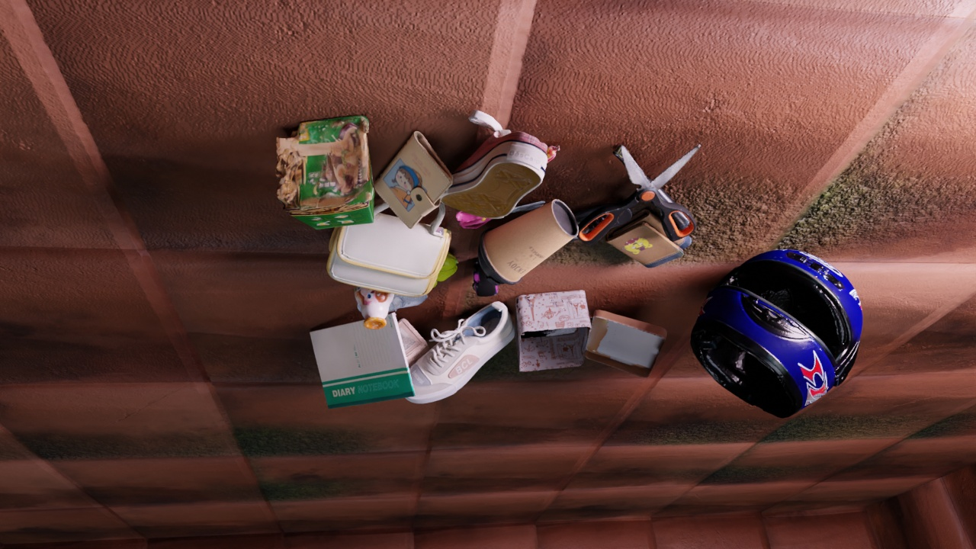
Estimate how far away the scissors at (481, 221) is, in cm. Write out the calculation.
Edges: (455, 215), (545, 203)
Actual size parallel to the image plane ≈ 13.3 cm
Size in pixels = √((545 - 455)² + (215 - 203)²) = 91 px
Focal length ≈ 700 px
Depth = focal length × actual size / size in pixels = 700 × 13.3 / 91 = 102.3 cm
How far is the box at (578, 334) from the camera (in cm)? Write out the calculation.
Edges: (517, 329), (666, 335)
Actual size parallel to the image plane ≈ 27.4 cm
Size in pixels = √((666 - 517)² + (335 - 329)²) = 149 px
Depth = focal length × actual size / size in pixels = 700 × 27.4 / 149 = 128.7 cm
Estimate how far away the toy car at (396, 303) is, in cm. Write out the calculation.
Edges: (355, 296), (427, 299)
Actual size parallel to the image plane ≈ 12.2 cm
Size in pixels = √((427 - 355)² + (299 - 296)²) = 72 px
Depth = focal length × actual size / size in pixels = 700 × 12.2 / 72 = 118.6 cm
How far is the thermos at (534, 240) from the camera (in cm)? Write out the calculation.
Edges: (479, 267), (576, 221)
Actual size parallel to the image plane ≈ 15.7 cm
Size in pixels = √((576 - 479)² + (267 - 221)²) = 107 px
Depth = focal length × actual size / size in pixels = 700 × 15.7 / 107 = 102.7 cm
